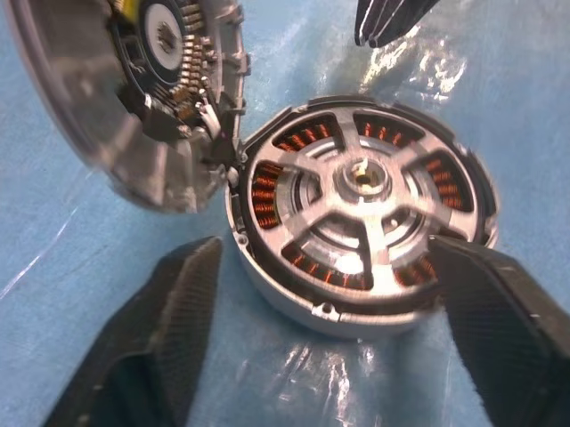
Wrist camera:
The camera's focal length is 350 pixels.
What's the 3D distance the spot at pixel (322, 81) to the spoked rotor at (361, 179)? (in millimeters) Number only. 99
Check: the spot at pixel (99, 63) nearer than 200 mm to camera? Yes.
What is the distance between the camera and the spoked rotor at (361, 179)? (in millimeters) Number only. 126
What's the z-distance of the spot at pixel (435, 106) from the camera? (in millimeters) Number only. 194
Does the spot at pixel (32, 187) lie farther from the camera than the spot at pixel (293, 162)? Yes.
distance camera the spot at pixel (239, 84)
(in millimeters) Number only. 121
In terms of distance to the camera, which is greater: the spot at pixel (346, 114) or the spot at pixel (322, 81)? spot at pixel (322, 81)
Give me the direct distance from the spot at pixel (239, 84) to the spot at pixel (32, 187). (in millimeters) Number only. 114
